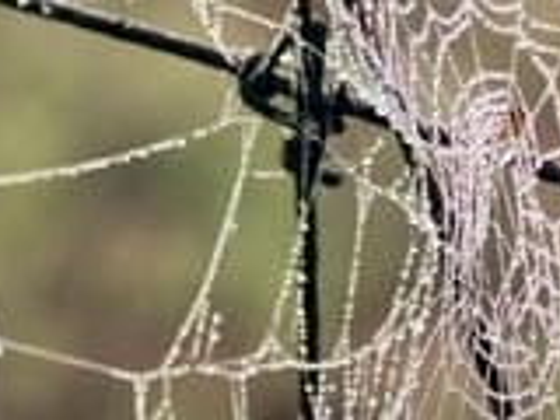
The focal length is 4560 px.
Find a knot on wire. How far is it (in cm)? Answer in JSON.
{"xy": [306, 96], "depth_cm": 76.8}
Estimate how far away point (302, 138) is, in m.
0.770
